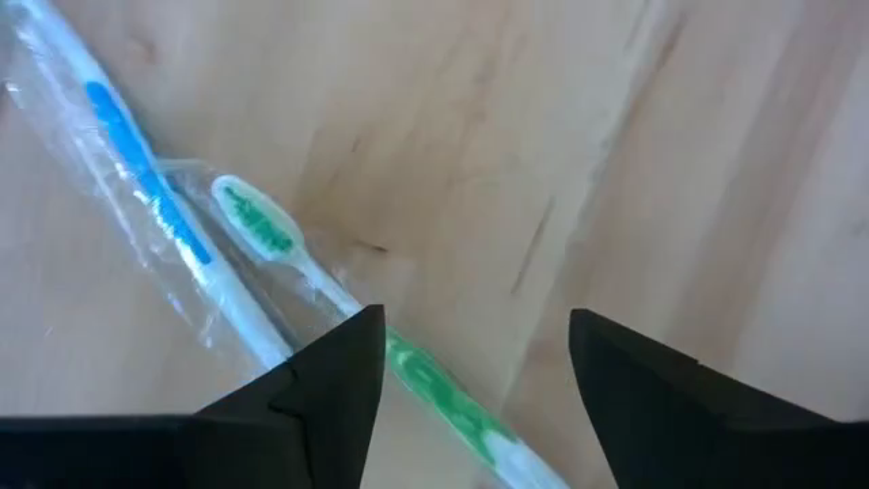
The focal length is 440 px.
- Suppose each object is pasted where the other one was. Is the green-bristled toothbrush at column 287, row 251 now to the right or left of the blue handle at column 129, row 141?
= left
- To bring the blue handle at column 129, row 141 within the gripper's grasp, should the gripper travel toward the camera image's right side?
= no
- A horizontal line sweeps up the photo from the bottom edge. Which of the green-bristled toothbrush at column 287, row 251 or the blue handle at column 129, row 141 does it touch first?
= the green-bristled toothbrush
